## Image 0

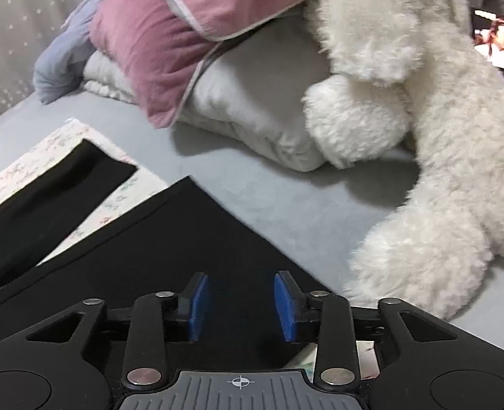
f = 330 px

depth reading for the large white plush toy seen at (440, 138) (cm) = 18.2
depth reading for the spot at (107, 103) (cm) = 64.1
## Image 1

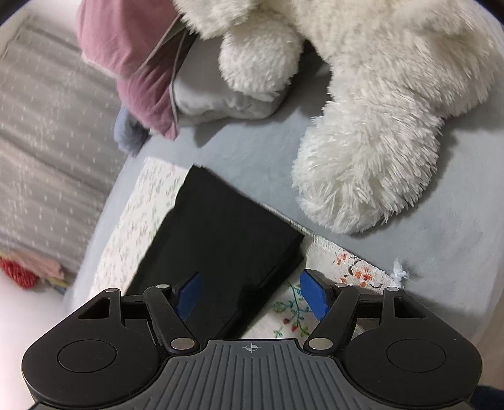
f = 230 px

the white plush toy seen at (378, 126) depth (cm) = 11.0
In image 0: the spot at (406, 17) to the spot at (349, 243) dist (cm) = 16.0
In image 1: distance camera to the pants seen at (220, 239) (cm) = 20.9
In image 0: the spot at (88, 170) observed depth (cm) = 40.3
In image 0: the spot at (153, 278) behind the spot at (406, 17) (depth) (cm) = 7.7
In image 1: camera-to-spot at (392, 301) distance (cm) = 7.6
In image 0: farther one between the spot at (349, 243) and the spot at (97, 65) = spot at (97, 65)
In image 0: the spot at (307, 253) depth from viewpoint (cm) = 23.5
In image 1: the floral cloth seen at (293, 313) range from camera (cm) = 15.2
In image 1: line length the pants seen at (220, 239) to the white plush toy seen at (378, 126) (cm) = 15.5
